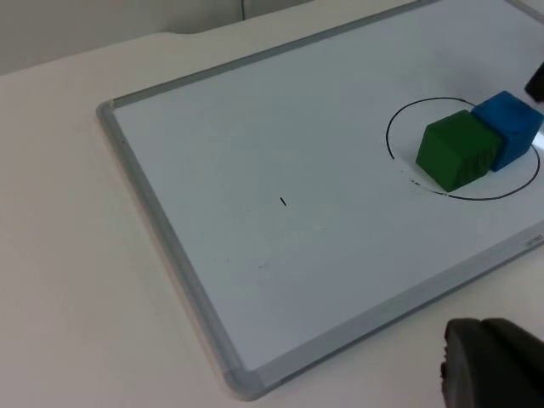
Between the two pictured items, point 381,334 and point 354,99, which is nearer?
point 381,334

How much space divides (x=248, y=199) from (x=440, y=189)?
0.188m

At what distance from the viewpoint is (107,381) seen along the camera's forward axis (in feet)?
1.306

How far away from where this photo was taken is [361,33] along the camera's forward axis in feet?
2.280

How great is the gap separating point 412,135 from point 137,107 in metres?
0.315

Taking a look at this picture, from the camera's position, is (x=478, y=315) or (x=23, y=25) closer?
(x=478, y=315)

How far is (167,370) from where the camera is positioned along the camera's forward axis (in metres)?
0.402

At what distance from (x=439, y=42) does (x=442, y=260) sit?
1.139 ft

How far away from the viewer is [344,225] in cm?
48.6

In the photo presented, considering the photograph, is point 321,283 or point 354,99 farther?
point 354,99

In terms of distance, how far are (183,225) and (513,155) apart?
1.089 feet

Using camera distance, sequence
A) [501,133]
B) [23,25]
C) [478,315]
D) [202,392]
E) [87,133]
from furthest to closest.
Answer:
[23,25] → [87,133] → [501,133] → [478,315] → [202,392]

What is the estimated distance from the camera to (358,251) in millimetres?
467

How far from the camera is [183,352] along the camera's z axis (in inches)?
16.19

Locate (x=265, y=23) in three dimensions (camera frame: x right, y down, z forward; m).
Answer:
(-0.014, -0.265, 0.731)

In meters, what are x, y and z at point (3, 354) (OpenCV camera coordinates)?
(-0.214, 0.112, 0.415)

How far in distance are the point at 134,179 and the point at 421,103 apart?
0.329 meters

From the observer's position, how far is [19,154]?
0.569 meters

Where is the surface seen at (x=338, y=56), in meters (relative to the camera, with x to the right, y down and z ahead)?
(0.080, -0.199, 0.663)

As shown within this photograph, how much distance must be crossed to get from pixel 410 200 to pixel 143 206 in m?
0.260

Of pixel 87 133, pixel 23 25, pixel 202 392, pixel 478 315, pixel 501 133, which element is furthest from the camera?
pixel 23 25

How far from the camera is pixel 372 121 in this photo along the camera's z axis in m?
0.579

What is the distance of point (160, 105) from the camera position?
2.009 feet
